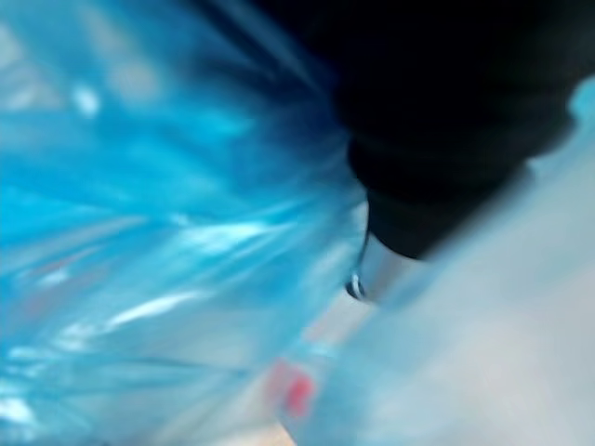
What's the z-distance of pixel x=273, y=45 from the camera? Report lengths in centimeters. Roughly is fine.

around 8 cm

What's the as-the-crow-flies distance from pixel x=231, y=159 to pixel x=383, y=214? Report lengths in centimeters. Roughly is fine.

around 5 cm

How much distance separates the camera from pixel x=110, y=83? Report lengths in centimeters. Roughly is fine.

around 7 cm

Say the depth of pixel x=231, y=159. Report lengths in centimeters. Roughly is fine.

around 10 cm

Camera distance of pixel x=64, y=76? Report lengths in centimeters. Roughly is fine.

around 7 cm

Can you estimate how far pixel x=110, y=83 is from pixel x=36, y=339? Report lengths in centimeters. Roughly is fine.

around 9 cm

Please give distance of pixel x=273, y=45 from pixel x=64, y=76. Report lengths in centimeters. Roughly is fine.

around 5 cm

